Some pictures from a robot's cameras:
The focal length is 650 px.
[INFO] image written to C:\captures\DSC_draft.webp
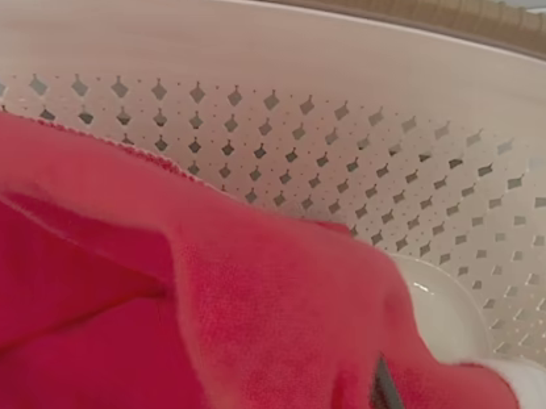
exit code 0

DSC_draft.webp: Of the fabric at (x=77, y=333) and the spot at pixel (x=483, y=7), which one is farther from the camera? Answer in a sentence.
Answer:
The spot at pixel (x=483, y=7), it's more distant.
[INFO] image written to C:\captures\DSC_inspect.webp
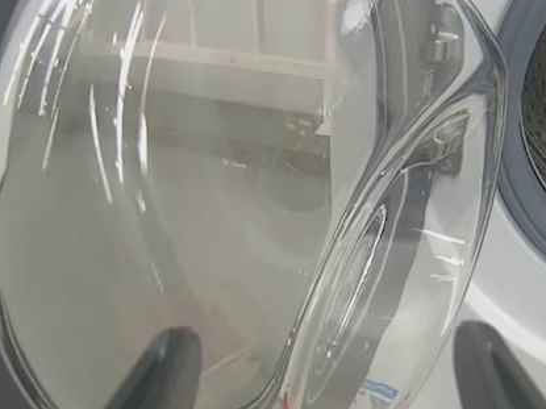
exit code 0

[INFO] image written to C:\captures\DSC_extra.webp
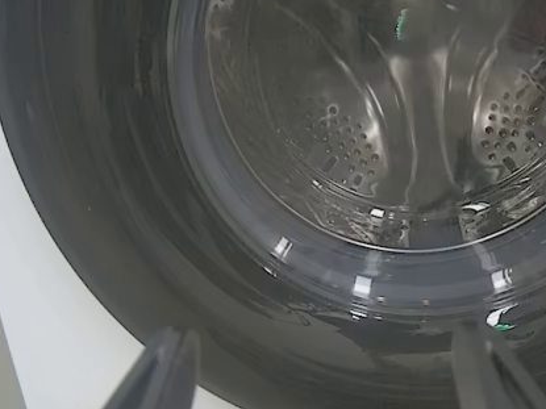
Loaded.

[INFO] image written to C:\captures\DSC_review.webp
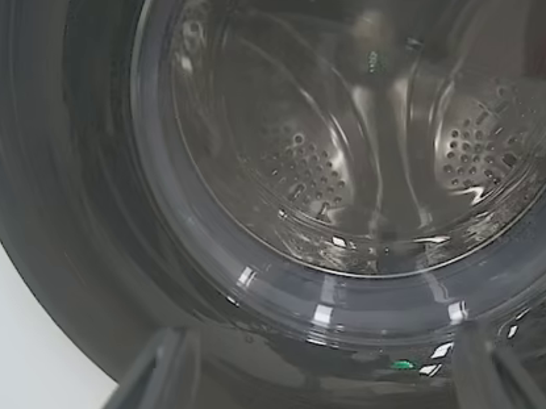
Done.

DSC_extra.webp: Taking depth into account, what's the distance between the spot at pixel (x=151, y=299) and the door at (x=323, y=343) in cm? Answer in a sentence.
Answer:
It comes to 11.5 cm.
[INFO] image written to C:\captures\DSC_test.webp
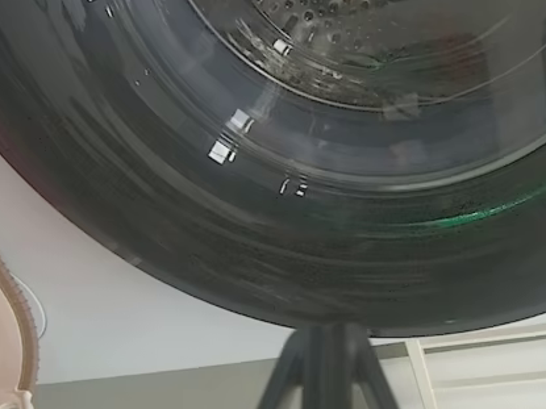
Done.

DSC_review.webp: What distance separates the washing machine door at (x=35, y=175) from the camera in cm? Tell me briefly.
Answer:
Looks like 39.0 cm.
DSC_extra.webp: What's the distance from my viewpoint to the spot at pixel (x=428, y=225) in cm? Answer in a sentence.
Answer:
That's 43.2 cm.
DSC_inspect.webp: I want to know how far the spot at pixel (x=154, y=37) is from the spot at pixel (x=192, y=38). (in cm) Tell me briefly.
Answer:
roughly 1.4 cm
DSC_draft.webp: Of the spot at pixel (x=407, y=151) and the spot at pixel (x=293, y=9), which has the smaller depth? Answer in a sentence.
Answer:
That would be the spot at pixel (x=293, y=9).
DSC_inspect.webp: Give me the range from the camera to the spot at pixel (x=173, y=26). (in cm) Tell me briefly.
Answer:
23.6 cm.
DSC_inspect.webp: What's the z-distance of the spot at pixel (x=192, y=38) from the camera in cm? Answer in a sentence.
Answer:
The camera is 23.9 cm from the spot at pixel (x=192, y=38).
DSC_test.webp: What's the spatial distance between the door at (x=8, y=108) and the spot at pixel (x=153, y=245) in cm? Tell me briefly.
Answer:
About 11.0 cm, straight-line.
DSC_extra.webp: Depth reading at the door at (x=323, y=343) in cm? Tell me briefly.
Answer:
Roughly 42.1 cm.
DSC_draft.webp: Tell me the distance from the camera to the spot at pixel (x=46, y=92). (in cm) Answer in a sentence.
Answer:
The spot at pixel (x=46, y=92) sits about 21.8 cm away.
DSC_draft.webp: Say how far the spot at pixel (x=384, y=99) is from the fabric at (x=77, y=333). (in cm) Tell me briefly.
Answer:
approx 12.6 cm
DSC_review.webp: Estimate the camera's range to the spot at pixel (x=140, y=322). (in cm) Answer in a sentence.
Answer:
It's roughly 42.0 cm from the lens.
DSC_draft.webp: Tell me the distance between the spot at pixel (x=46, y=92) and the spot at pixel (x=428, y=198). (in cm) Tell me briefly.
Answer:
Approximately 13.7 cm.
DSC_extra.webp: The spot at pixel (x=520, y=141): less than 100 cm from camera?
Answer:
Yes
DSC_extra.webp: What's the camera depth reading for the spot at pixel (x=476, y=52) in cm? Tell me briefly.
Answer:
About 37.5 cm.
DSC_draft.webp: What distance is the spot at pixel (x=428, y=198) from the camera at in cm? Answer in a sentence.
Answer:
The camera is 23.8 cm from the spot at pixel (x=428, y=198).
